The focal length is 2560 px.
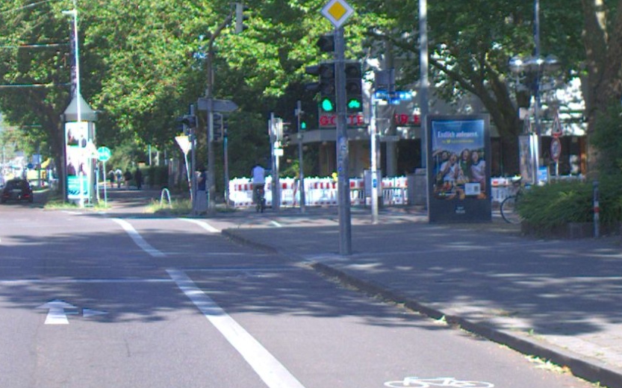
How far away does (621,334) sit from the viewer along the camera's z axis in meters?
23.3

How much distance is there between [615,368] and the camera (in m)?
19.7

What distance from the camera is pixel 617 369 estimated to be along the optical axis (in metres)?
19.6

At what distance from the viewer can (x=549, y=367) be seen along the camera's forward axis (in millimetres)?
21414

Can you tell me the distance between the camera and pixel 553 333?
23956mm
